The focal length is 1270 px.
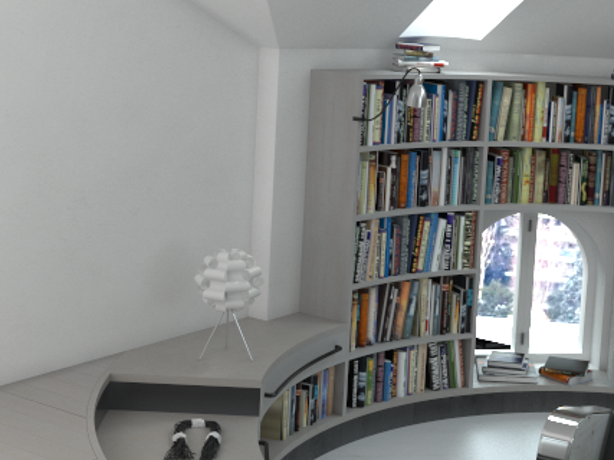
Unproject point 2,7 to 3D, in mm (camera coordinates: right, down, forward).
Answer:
(-1278, -942, 5510)

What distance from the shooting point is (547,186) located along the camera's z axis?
763cm

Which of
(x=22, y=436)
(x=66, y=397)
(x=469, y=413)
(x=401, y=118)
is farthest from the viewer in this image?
(x=469, y=413)

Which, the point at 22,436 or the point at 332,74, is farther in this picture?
the point at 332,74

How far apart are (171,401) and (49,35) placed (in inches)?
69.2

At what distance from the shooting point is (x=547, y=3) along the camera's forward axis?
7.15 m

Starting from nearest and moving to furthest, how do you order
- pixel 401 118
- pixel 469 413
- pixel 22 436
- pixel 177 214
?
1. pixel 22 436
2. pixel 177 214
3. pixel 401 118
4. pixel 469 413

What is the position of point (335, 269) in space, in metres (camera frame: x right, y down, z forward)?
(0.16, 0.21, 7.05)

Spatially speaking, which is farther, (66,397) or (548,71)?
(548,71)

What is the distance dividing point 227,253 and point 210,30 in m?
1.17

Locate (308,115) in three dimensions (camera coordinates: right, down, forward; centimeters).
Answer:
(1, -63, 705)

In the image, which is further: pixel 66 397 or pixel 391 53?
pixel 391 53

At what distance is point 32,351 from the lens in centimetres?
597

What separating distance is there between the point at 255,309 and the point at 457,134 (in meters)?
1.54

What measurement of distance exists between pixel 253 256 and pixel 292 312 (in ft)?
1.36

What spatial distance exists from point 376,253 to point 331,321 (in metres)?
0.45

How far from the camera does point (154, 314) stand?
6.54 metres

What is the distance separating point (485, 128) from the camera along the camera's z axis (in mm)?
7373

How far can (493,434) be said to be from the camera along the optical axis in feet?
24.3

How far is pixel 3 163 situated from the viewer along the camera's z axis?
18.6 ft

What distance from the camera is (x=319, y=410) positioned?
23.2ft

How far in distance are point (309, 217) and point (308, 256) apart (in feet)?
0.72

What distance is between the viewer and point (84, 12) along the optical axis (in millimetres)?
5860
